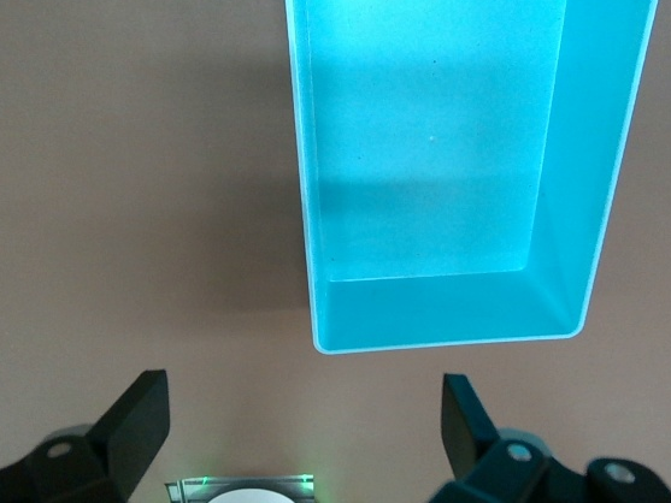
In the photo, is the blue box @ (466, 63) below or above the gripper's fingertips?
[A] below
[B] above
B

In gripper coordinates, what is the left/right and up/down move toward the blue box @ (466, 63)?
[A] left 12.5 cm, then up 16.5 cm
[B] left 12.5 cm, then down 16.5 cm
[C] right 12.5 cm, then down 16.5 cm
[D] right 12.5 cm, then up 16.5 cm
D

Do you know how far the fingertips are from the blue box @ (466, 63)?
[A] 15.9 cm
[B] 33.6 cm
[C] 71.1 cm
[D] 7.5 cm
B

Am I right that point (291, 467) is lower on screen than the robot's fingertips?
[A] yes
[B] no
A

